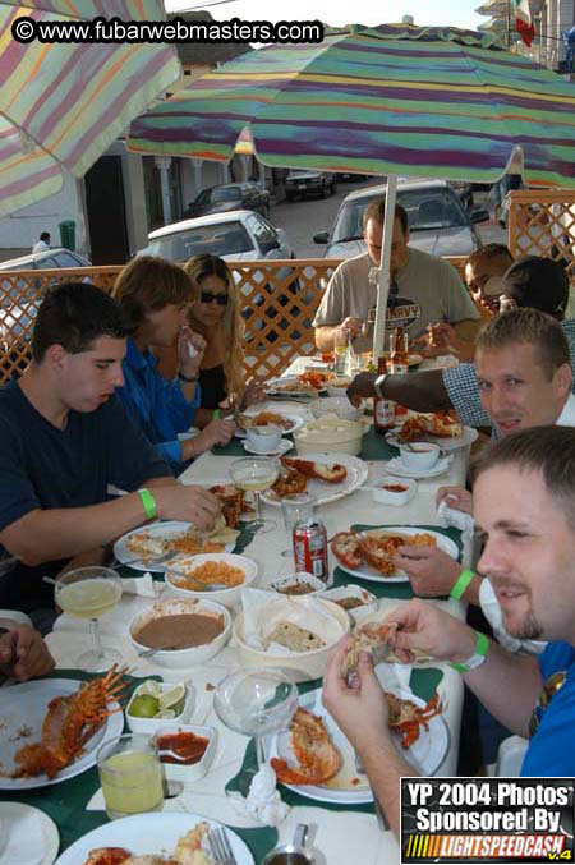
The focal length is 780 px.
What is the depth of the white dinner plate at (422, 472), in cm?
352.0
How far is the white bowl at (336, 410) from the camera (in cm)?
444.9
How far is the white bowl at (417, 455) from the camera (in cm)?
352.5
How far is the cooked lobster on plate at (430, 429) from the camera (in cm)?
402.7
